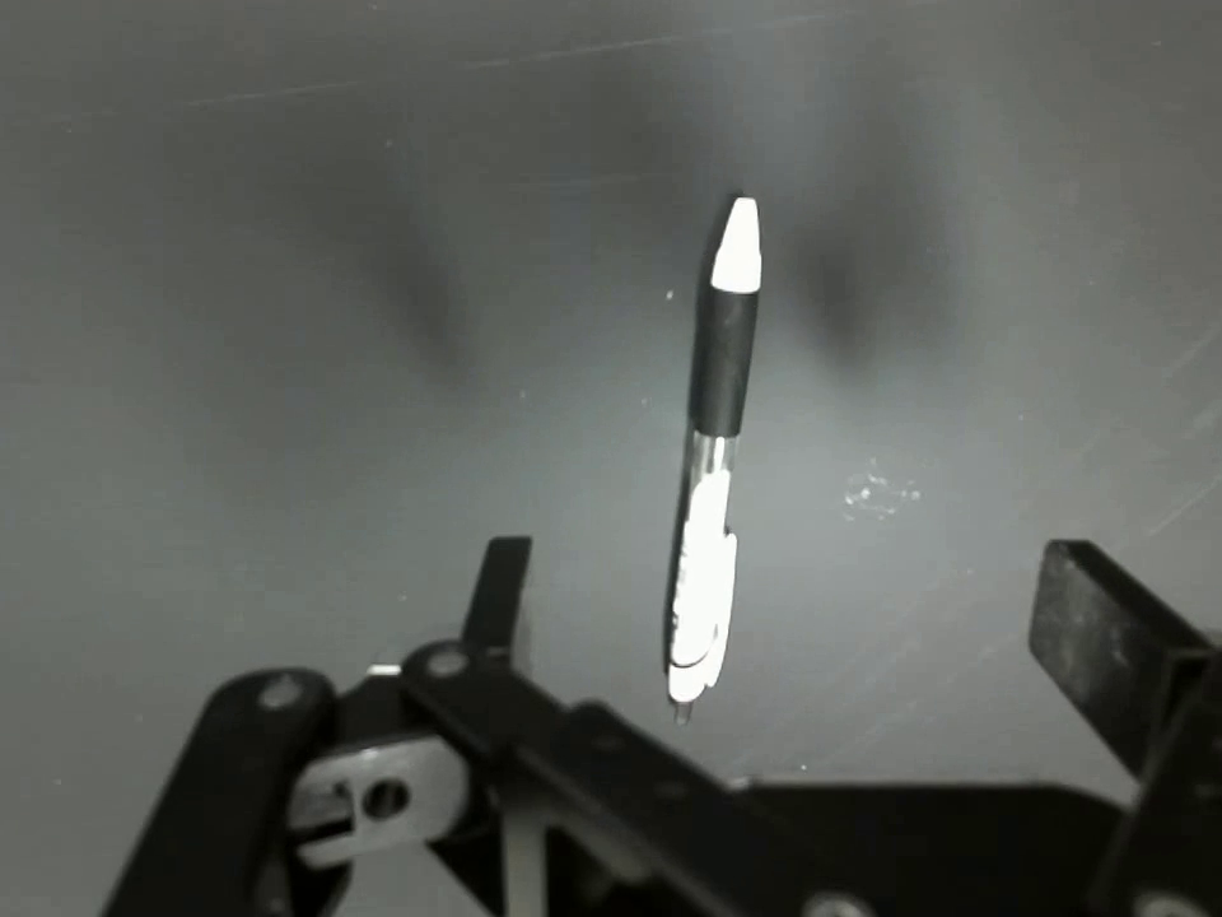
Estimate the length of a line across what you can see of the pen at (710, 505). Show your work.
Actual size: about 13.2 cm
Opposite edges: (693, 702), (738, 198)
Size in pixels = sqrt((738 - 693)^2 + (702 - 198)^2) = 506 px
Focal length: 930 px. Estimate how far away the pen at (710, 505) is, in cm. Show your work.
Distance from the camera = focal length * actual size / size in pixels = 930 * 13.2 / 506 = 24.3 cm
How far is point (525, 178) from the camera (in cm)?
20.5
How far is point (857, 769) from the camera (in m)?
0.28
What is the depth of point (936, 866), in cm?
8.5
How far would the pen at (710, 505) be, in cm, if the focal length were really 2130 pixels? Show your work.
Distance from the camera = focal length * actual size / size in pixels = 2130 * 13.2 / 506 = 55.6 cm
